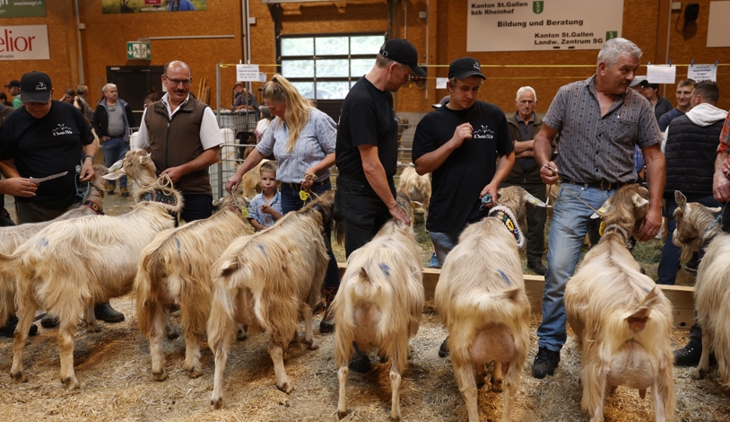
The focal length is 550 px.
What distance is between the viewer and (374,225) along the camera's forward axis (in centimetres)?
398

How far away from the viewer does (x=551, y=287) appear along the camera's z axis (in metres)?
3.79

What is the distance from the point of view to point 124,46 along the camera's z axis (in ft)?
54.4

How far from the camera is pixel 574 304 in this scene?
10.5 ft

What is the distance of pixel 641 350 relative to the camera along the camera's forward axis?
273 centimetres

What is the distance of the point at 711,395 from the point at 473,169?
2.16 meters

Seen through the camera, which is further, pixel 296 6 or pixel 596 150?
pixel 296 6

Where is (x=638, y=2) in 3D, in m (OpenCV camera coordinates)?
(6.58, -5.03, 13.04)

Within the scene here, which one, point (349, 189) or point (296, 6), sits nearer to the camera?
point (349, 189)

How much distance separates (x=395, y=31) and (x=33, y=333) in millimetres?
11994

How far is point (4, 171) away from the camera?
4.48m

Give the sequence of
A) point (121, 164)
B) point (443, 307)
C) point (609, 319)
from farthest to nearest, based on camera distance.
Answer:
point (121, 164) > point (443, 307) > point (609, 319)

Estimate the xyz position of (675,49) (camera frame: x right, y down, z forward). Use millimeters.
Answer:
(7473, -3873, 13025)

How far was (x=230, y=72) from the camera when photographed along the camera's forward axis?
16.0 m

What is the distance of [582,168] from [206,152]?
9.81 ft

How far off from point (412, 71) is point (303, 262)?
1.55m

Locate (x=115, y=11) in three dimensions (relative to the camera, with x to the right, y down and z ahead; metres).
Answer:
(-7.44, -5.95, 16.37)

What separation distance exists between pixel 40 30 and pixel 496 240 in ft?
59.6

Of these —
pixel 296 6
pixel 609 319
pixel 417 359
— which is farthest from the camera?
pixel 296 6

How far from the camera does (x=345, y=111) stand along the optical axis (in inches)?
142

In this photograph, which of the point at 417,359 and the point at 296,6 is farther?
the point at 296,6

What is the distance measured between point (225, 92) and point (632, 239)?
1424cm

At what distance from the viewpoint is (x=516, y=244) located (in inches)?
143
